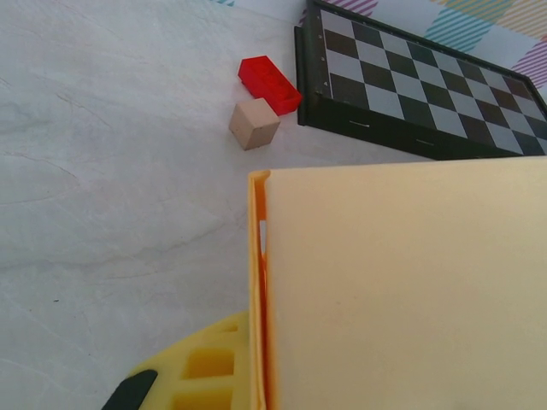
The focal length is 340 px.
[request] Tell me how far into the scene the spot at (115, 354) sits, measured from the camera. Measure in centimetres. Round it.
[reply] Its depth is about 19 centimeters.
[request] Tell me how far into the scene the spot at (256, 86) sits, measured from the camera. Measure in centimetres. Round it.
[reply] Its depth is about 33 centimeters.
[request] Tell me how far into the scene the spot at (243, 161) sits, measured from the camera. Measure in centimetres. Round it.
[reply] Its depth is about 29 centimeters.
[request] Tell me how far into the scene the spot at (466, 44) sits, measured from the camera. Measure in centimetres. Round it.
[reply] Its depth is about 48 centimeters.
